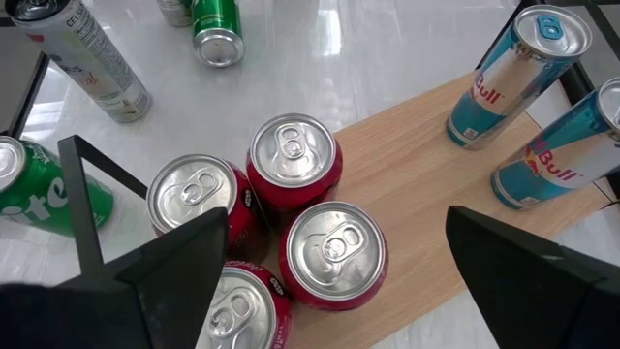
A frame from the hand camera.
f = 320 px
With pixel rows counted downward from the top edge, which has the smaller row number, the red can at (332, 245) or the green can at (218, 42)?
The green can

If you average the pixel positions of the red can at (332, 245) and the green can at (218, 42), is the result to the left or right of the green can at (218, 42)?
Right

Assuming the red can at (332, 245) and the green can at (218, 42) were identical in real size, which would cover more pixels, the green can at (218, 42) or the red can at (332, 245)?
The red can

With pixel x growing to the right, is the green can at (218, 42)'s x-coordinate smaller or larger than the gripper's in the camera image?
Smaller

